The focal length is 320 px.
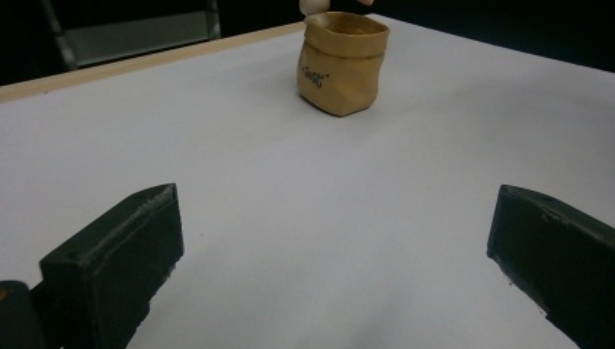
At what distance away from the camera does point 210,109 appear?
302 millimetres

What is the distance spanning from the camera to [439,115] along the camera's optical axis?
33.0 cm

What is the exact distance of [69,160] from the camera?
0.230m

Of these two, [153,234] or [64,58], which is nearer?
[153,234]

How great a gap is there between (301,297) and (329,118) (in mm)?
187

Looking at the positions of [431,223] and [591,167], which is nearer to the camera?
[431,223]

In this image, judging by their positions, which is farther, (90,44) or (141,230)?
(90,44)

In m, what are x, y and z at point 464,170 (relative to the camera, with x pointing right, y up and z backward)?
(0.129, 0.003, -0.260)

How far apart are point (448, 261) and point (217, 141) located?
7.59 inches

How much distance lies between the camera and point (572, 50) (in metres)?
0.523

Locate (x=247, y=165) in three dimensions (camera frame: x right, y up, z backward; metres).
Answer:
(-0.046, 0.007, -0.242)

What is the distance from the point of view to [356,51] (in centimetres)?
26.7

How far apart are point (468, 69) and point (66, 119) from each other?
482 mm

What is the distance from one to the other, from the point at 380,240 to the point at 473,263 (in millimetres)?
56

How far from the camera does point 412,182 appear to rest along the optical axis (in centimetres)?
24.2

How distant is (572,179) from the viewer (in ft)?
0.861

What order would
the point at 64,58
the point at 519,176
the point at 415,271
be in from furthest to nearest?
the point at 64,58, the point at 519,176, the point at 415,271

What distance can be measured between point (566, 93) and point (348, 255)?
15.90 inches

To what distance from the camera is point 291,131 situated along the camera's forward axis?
0.929 ft

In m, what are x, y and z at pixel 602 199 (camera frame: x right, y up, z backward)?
(0.230, -0.020, -0.245)

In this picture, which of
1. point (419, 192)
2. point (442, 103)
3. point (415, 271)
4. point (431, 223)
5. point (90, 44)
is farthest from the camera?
point (90, 44)

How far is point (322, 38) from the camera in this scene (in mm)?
273

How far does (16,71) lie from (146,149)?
1.249 metres
